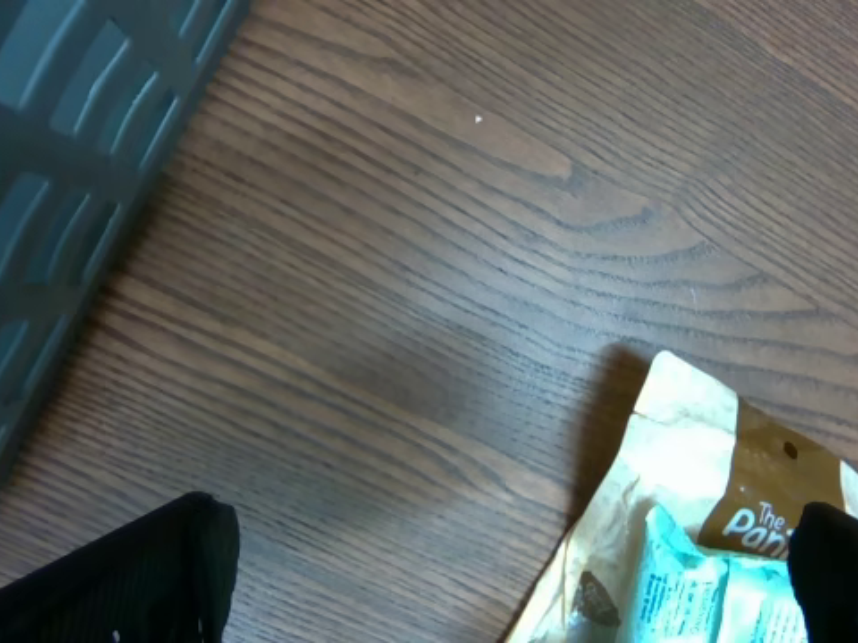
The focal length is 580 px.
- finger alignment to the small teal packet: 7.8 cm to the right, then 11.3 cm down
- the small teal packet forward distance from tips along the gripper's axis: 7.6 cm
